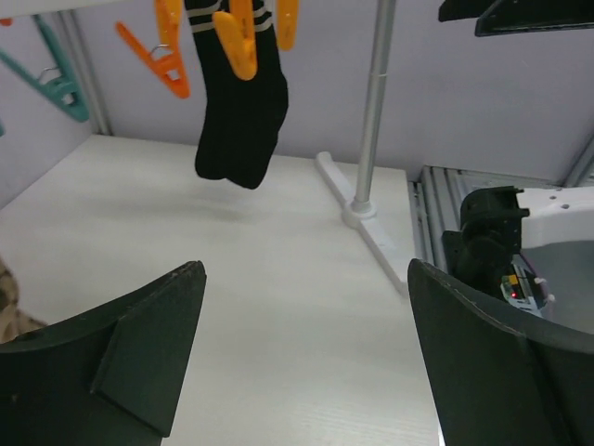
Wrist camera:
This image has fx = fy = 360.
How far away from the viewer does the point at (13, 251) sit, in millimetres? 546 mm
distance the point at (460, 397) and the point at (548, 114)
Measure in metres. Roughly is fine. 0.76 m
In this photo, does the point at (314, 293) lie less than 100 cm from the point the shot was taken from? yep
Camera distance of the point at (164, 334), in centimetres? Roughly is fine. 11 cm
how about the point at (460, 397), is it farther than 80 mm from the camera yep
